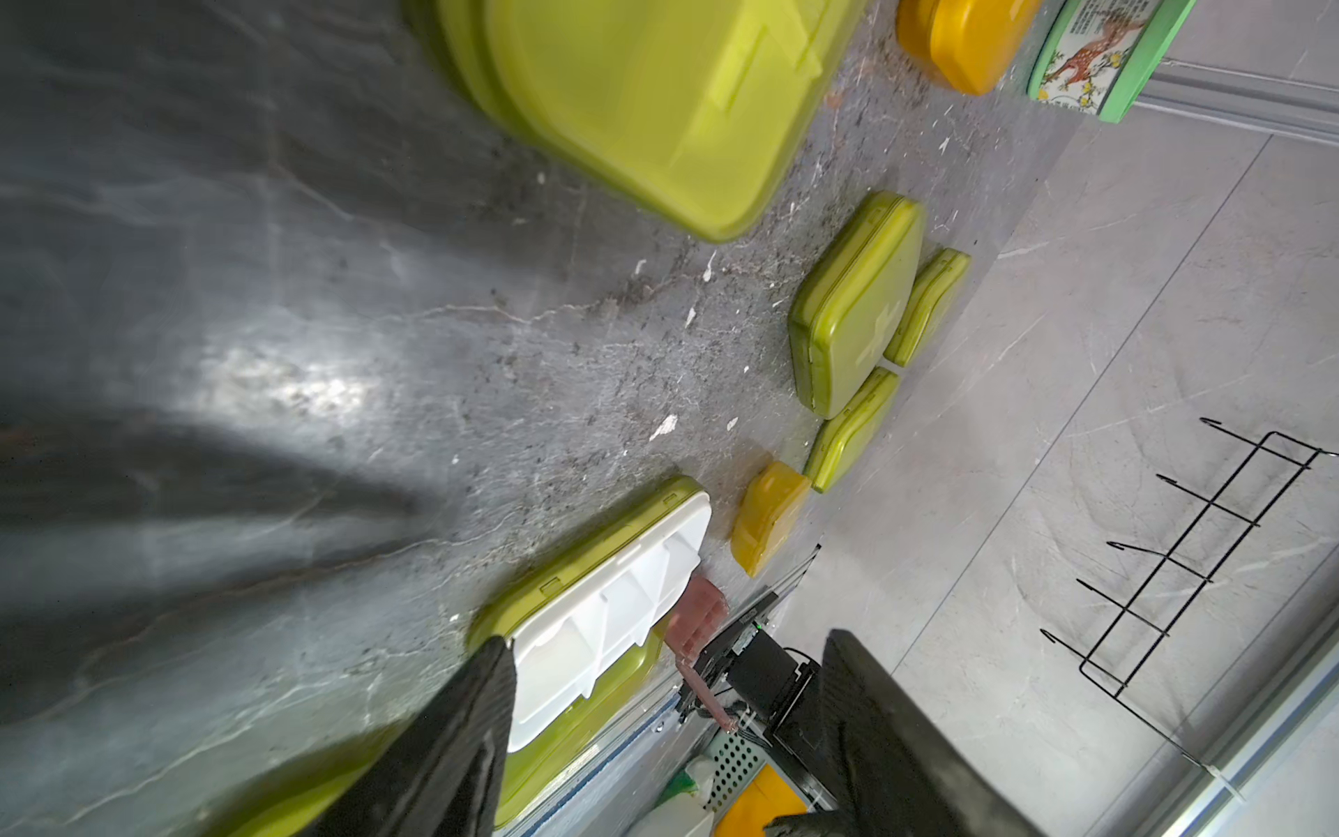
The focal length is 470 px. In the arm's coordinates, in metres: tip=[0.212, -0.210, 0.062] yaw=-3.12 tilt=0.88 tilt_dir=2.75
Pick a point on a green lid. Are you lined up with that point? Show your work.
Green lid: pixel (853, 294)
Going straight down, the gripper lands at: (521, 513)
Offset right in the image ≈ 0.132 m
Offset up in the image ≈ 0.007 m
Image right, in the arm's axes = (cos(yaw), sin(yaw)) = (cos(-3.12), sin(-3.12)) = (-1.000, -0.022)
Image up, in the arm's axes = (-sin(yaw), cos(yaw)) = (0.022, -1.000)
Move = offset right × image right + offset up × image up = 0.132 × (-1.000, -0.022) + 0.007 × (0.022, -1.000) = (-0.132, -0.010) m
Goal = tip + move = (0.212, -0.210) + (-0.132, -0.010) = (0.080, -0.220) m
Distance to move = √((-0.132)² + (-0.010)²) = 0.132 m
Lined up (within 0.02 m)? 0.132 ≥ 0.02, so no
